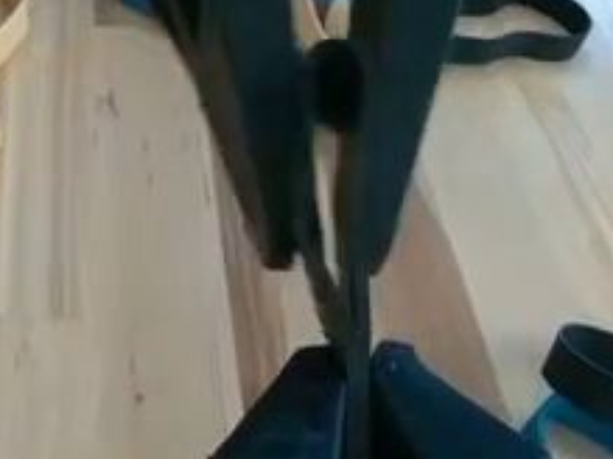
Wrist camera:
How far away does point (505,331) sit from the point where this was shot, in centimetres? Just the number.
31.8
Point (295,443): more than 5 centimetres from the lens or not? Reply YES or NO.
YES.
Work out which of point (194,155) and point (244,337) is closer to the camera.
point (244,337)
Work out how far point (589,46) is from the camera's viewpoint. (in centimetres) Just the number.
47.0
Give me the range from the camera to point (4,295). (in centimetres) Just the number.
27.3
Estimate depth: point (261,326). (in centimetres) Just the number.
29.1
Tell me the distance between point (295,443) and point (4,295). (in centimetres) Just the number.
21.6
